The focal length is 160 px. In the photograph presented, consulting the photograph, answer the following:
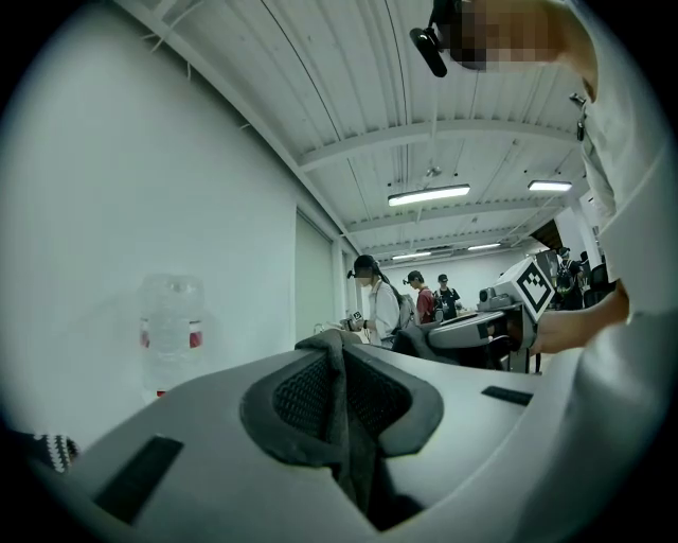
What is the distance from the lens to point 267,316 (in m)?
1.198

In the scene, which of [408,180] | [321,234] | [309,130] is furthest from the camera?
[321,234]

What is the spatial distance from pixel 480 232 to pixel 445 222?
1.715 meters

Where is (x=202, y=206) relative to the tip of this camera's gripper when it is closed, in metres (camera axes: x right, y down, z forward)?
(-0.806, -0.424, 0.661)

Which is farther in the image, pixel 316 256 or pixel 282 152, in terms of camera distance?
pixel 316 256

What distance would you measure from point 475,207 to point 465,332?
374.4cm

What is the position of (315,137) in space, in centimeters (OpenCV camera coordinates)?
(-20.5, -137.5, 140.7)

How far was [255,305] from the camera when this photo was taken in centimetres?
110.2

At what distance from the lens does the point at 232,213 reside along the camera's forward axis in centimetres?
98.9

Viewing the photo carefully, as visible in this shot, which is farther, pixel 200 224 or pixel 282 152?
pixel 282 152

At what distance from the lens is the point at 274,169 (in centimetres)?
147.9

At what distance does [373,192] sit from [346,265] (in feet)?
6.812

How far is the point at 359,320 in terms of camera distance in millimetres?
1185

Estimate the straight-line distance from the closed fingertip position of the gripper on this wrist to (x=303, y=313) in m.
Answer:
1.985

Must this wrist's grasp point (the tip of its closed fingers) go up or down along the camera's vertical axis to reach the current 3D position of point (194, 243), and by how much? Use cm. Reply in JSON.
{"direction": "up", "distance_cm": 18.7}

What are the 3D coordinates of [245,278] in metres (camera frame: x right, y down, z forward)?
(-0.636, 0.079, 1.050)

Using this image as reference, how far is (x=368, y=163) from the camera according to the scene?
1.810 metres

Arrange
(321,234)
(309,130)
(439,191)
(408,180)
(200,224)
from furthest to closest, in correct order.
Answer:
1. (321,234)
2. (408,180)
3. (439,191)
4. (309,130)
5. (200,224)

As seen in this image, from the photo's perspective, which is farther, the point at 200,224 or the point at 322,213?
the point at 322,213

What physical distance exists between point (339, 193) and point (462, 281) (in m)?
4.446

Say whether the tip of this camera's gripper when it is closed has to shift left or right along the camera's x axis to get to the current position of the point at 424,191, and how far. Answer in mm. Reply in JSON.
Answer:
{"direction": "right", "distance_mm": 1173}

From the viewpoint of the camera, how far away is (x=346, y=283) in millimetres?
3911

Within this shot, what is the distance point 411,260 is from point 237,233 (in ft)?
14.952

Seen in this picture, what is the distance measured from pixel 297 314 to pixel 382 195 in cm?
222.9

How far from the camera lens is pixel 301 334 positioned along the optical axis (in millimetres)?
1851

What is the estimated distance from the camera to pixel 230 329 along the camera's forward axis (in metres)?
0.868

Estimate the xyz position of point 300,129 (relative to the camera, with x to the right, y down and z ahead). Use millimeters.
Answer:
(-345, -1387, 1297)
